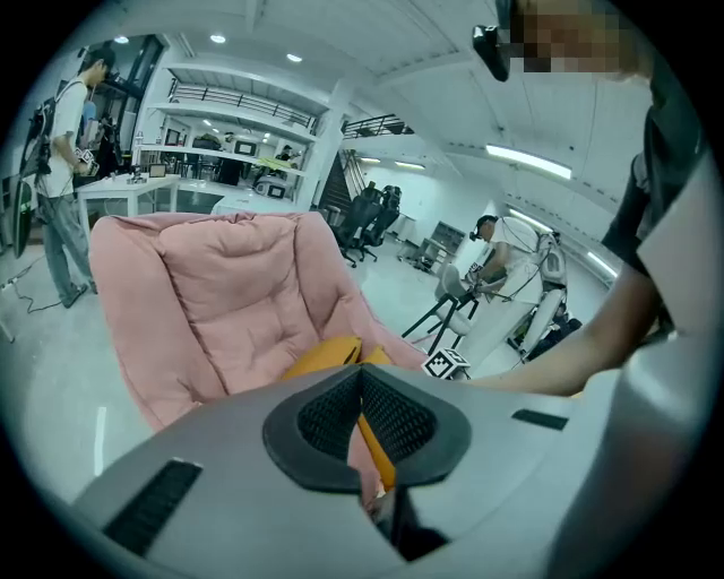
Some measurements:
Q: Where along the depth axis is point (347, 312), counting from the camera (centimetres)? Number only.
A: 59.7
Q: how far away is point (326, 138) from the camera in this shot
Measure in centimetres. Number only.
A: 179.0
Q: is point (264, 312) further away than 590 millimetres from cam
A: no
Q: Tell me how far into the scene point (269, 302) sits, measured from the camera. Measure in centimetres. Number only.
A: 47.8
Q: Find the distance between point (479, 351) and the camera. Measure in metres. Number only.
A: 0.968
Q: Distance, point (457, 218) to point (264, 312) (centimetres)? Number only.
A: 440.2
